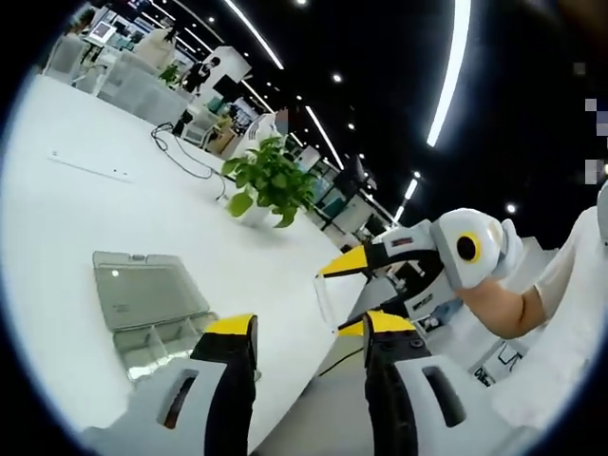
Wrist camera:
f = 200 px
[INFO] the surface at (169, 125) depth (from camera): 2 ft
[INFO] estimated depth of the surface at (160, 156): 2 ft
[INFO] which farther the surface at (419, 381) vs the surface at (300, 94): the surface at (300, 94)
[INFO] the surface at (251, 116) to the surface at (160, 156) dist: 16 ft
